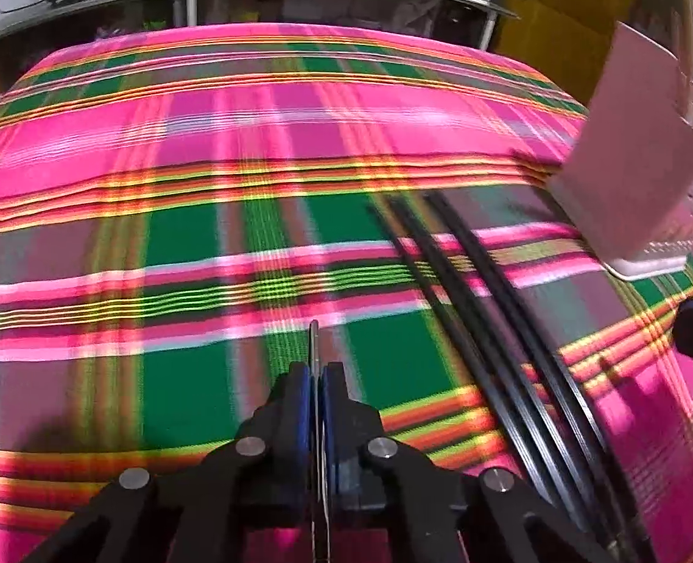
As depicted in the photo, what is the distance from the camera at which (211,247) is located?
6.12 inches

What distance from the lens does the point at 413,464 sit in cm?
7.5

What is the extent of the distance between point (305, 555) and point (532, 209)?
0.224m

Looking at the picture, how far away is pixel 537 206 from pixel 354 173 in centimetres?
12.3

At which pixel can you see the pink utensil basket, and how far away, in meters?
[633,191], 0.177 meters

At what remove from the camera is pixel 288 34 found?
36.9 cm

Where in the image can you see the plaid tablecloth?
(140, 228)

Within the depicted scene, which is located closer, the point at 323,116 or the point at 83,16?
the point at 323,116

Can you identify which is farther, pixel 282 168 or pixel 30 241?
pixel 282 168

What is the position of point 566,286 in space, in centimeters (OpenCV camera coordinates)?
(12.2, 0.3, 18.1)

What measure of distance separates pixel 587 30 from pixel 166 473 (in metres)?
2.040

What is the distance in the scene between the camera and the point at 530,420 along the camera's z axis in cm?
13.0

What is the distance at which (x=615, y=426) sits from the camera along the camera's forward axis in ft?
0.440

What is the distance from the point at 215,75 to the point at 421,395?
0.287 m

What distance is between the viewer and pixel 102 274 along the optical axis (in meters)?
0.136

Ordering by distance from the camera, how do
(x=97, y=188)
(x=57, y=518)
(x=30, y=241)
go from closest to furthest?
(x=57, y=518) → (x=30, y=241) → (x=97, y=188)

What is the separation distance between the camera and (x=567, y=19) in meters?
1.125

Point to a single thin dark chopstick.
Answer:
(315, 338)

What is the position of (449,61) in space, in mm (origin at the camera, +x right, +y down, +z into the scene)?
(137, -281, 408)

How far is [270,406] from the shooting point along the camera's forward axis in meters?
0.098
